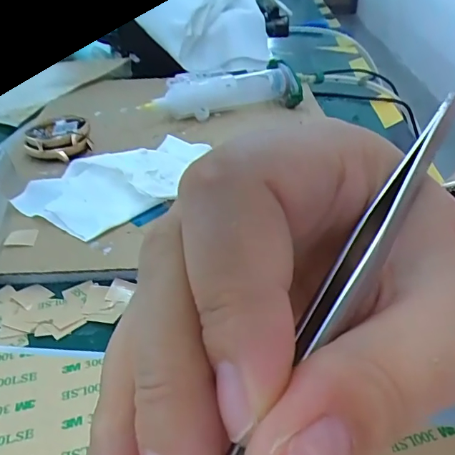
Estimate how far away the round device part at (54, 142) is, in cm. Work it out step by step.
Endpoints: (23, 147), (89, 133)
Real size ~ 4.9 cm
Size in pixels = sqrt((89 - 23)**2 + (147 - 133)**2) = 67 px
Focal length ~ 470 px
Distance = focal length * real size / size in pixels = 470 * 4.9 / 67 = 34.4 cm
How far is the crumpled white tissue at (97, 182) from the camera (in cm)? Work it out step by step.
Endpoints: (49, 222), (206, 143)
Real size ~ 10.9 cm
Size in pixels = sqrt((206 - 49)**2 + (222 - 143)**2) = 176 px
Distance = focal length * real size / size in pixels = 470 * 10.9 / 176 = 29.1 cm
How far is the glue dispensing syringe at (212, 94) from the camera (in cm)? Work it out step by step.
Endpoints: (141, 107), (301, 85)
Real size ~ 14.1 cm
Size in pixels = sqrt((301 - 141)**2 + (107 - 85)**2) = 162 px
Distance = focal length * real size / size in pixels = 470 * 14.1 / 162 = 40.9 cm
